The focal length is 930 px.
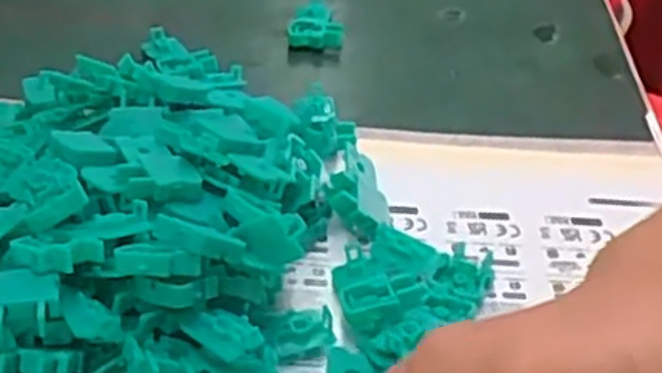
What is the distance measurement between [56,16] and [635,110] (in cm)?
28.1

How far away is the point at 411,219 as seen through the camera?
36.1 cm

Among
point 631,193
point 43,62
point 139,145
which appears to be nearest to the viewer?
point 139,145

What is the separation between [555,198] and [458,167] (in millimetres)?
41

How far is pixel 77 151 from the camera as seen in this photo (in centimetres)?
31.5

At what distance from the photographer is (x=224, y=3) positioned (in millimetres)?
489

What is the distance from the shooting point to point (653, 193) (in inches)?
14.87

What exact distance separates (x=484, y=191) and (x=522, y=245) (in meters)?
0.03

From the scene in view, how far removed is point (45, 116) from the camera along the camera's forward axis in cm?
38.1

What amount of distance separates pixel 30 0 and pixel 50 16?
0.072ft

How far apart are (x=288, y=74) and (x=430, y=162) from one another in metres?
0.09

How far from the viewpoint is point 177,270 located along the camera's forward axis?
262 millimetres

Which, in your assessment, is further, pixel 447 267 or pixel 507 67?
pixel 507 67

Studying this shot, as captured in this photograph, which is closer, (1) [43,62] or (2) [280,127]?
(2) [280,127]

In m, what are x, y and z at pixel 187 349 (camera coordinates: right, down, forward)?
(-0.042, 0.048, 0.271)

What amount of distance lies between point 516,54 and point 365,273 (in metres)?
0.18

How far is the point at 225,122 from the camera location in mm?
367

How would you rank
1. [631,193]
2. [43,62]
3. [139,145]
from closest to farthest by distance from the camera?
[139,145]
[631,193]
[43,62]

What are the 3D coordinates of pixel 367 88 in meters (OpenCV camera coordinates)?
(0.017, -0.045, 0.430)

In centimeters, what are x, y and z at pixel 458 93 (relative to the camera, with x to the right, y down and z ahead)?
(5.8, -4.3, 43.1)

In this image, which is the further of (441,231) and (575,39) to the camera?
(575,39)

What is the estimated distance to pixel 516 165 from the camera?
0.39 m

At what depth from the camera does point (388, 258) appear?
0.33 meters
